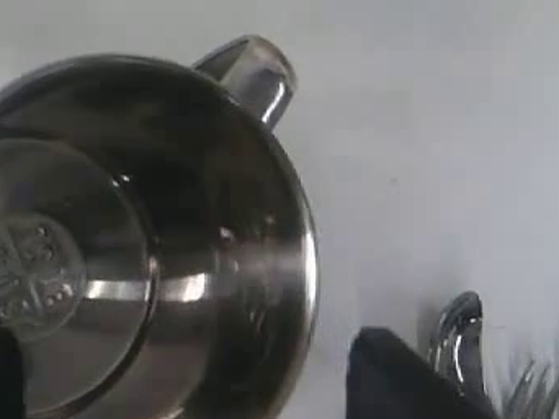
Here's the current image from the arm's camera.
sideways alignment to the steel mug @ (120, 267):
Left 1.7 cm
approach-axis distance from the fingertips to the steel mug @ (120, 267):
10.4 cm
